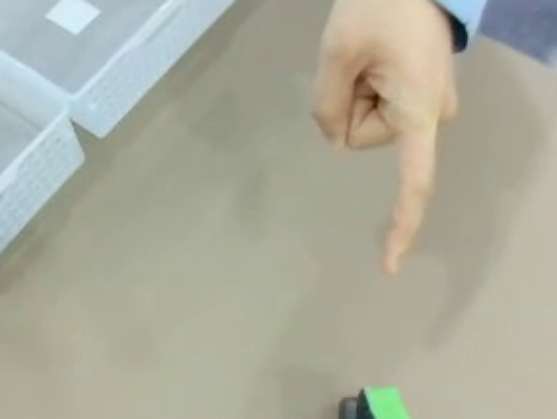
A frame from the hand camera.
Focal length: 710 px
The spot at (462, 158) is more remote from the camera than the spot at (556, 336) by 2.8 inches.
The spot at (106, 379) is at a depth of 19.0 inches.
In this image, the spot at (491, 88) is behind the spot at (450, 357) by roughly 3.8 inches.
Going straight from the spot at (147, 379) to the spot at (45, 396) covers 3.0 inches.
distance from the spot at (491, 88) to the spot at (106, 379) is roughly 14.9 inches
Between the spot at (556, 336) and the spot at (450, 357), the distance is 3.1 inches.
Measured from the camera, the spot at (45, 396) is 18.9 inches away.
